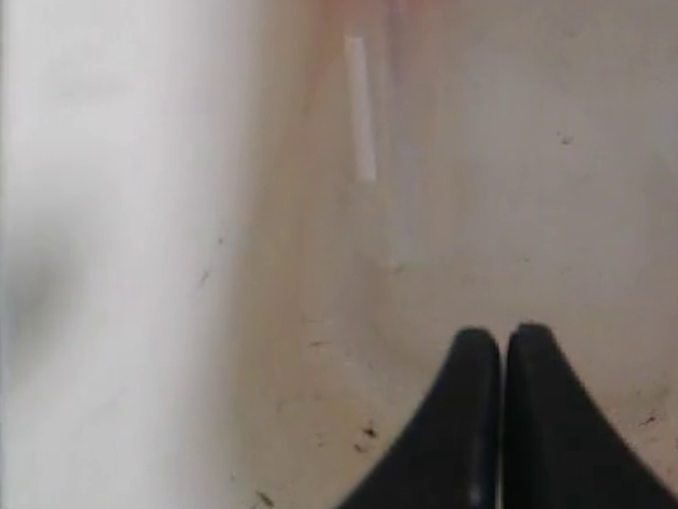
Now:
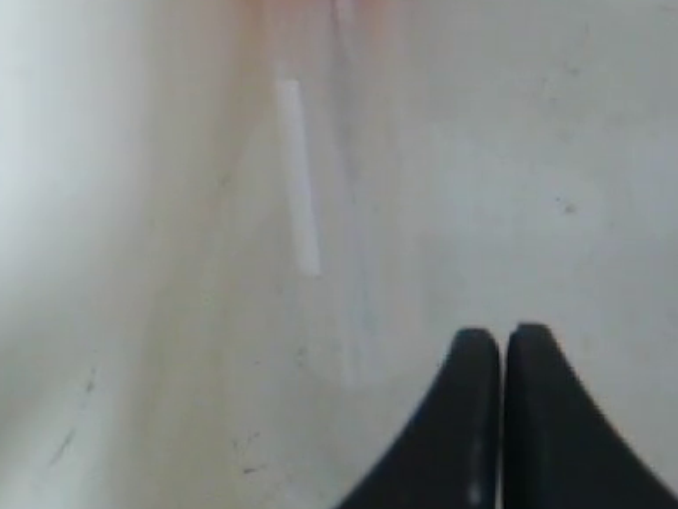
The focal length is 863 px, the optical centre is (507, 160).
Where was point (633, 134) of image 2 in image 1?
[615, 82]
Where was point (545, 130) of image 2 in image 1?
[548, 79]
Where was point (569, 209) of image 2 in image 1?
[567, 140]
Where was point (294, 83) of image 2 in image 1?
[359, 41]
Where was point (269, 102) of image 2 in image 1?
[341, 55]
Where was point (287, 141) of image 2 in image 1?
[353, 85]
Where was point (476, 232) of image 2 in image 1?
[496, 157]
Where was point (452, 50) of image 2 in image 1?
[478, 16]
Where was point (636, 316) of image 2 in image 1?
[618, 224]
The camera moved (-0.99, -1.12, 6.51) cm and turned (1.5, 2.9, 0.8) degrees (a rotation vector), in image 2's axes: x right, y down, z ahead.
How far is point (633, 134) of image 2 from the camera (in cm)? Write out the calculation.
Same point in image 1: (615, 82)
Lens distortion: small
Corrected for the turn = (615, 82) rotated by (-1.5, -2.9, -0.8) degrees = (570, 104)
Parallax in x = 570 − 633 = -63 px
Pixels from centre = 570 − 507 = 63 px
Depth = (focal length × move right − pixels from centre × move ahead) / parallax = (863 × (-0.99) − 63 × 6.51) / (-63) = (-854.37 − 410.13) / (-63) = -1264.5 / (-63) = 20.1 cm
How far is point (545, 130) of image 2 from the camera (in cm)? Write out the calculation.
Same point in image 1: (548, 79)
Lens distortion: small
Corrected for the turn = (548, 79) rotated by (-1.5, -2.9, -0.8) degrees = (503, 102)
Parallax in x = 503 − 545 = -42 px
Pixels from centre = 503 − 507 = -4 px
Depth = (focal length × move right − pixels from centre × move ahead) / parallax = (863 × (-0.99) − (-4) × 6.51) / (-42) = (-854.37 − (-26.04)) / (-42) = -828.33 / (-42) = 19.7 cm
